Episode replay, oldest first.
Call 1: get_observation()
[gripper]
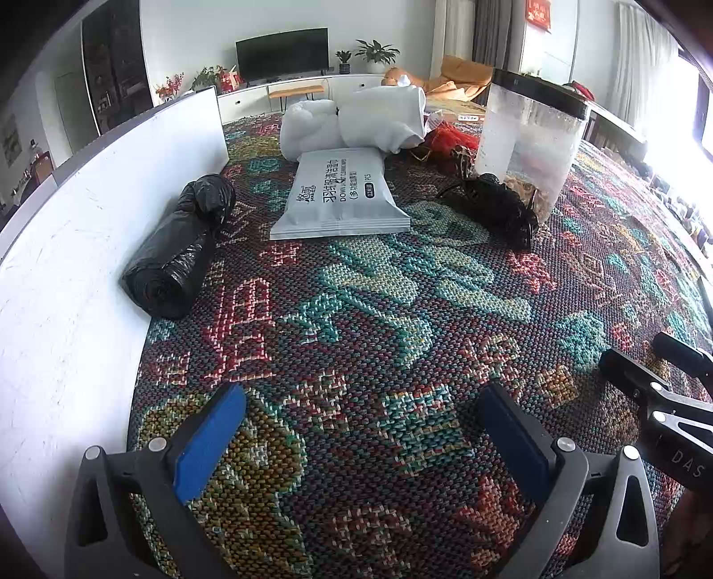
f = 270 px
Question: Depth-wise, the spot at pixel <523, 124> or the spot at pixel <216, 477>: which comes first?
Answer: spot at pixel <216, 477>

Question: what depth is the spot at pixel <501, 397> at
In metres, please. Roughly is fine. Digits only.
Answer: 0.09

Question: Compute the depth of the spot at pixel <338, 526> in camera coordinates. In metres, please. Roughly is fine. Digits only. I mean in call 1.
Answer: 0.08

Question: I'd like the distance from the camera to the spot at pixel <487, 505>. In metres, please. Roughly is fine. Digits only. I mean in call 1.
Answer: 0.08

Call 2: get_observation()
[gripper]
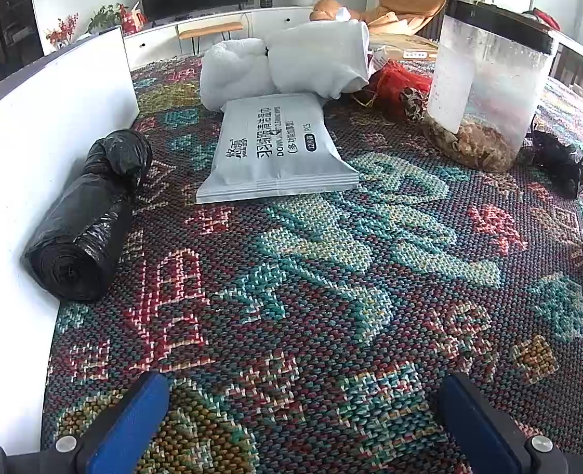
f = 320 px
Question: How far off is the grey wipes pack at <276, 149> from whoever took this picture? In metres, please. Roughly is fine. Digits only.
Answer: 0.18

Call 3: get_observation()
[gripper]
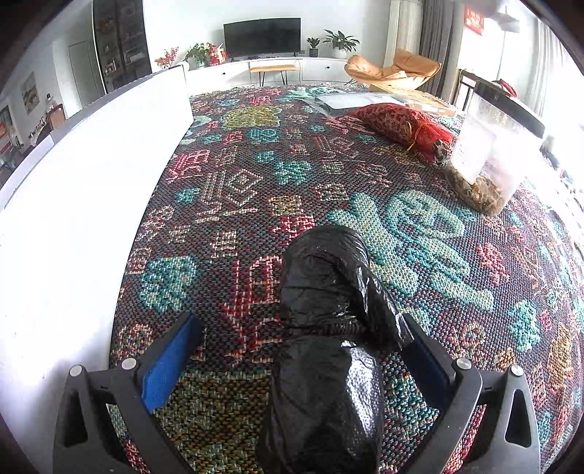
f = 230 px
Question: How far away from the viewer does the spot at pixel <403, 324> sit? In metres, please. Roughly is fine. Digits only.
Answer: 0.09

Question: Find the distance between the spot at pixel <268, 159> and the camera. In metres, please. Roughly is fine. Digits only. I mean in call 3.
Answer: 0.21

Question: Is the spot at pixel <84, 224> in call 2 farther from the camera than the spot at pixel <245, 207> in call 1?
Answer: No

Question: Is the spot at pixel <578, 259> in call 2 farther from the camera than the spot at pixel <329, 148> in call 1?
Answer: No

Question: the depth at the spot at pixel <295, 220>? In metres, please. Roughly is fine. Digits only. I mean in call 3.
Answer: 0.16

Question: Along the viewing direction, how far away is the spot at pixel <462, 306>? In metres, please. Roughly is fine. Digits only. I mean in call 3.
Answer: 0.12

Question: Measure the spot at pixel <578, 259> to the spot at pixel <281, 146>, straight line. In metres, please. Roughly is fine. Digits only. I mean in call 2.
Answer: 0.21

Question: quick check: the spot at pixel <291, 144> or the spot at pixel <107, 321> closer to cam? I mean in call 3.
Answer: spot at pixel <107, 321>

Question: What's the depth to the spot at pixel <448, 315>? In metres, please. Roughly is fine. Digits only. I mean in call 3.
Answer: 0.12

